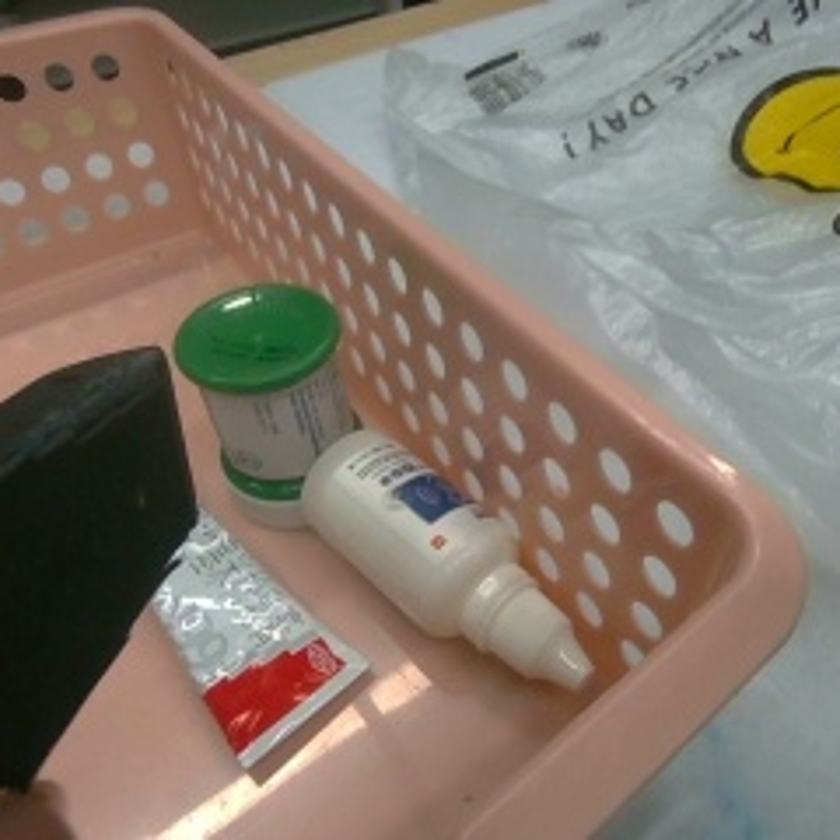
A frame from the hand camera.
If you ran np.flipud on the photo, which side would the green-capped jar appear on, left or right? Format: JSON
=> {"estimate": "left"}
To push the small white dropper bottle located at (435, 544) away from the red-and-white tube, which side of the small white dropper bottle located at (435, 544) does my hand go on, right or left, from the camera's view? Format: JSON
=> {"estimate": "left"}
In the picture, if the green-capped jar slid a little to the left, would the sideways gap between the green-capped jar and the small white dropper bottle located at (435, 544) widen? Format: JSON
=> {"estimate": "yes"}
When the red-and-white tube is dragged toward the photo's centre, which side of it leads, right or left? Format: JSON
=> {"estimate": "right"}
